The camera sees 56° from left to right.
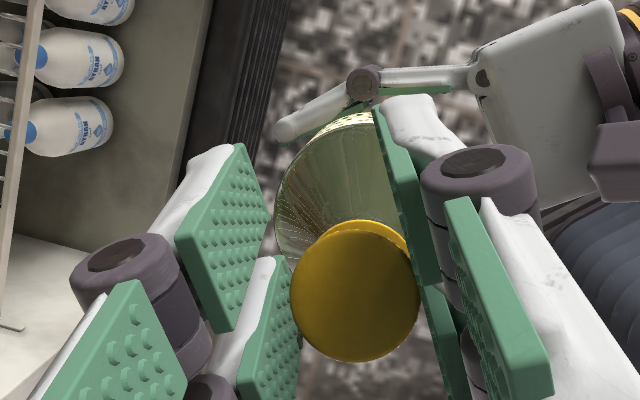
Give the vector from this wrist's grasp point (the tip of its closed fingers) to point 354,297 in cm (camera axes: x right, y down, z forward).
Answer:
(0.5, 1.0, 1.1)

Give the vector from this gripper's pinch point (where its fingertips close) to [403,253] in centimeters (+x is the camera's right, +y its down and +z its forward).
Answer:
(1.6, 0.0, 1.1)

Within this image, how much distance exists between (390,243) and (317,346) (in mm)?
29

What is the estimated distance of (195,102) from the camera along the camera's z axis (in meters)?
0.888

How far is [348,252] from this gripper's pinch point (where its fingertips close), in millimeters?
13

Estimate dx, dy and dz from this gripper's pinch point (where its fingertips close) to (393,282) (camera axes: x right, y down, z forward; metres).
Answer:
(0.013, 0.007, 0.010)

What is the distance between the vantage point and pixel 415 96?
0.126 meters

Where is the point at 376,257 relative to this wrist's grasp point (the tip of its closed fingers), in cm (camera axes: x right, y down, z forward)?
(1.0, 0.1, 1.1)

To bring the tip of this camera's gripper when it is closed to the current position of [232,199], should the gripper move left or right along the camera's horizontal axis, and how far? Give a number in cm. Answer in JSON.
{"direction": "left", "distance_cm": 2.1}

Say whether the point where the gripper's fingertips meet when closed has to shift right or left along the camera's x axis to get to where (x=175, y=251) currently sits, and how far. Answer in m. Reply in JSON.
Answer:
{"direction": "left", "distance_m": 0.028}

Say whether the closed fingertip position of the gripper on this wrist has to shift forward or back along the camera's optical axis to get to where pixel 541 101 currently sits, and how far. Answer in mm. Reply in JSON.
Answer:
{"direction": "forward", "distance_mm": 143}

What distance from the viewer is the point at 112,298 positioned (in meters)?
0.083

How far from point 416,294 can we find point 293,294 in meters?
0.029

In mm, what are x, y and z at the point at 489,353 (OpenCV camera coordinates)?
(17, 16, 62)

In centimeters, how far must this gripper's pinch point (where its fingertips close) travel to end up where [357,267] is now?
1.3

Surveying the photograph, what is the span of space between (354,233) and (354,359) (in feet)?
0.094

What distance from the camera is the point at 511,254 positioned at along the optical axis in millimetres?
64

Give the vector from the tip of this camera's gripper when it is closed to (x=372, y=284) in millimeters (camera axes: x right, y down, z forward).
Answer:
(9, 7, 10)

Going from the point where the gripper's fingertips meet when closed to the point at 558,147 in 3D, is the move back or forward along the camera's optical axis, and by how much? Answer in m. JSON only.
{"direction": "forward", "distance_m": 0.146}

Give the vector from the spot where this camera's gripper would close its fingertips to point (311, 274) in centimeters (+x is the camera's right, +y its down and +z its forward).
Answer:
(-0.5, 0.5, 1.3)
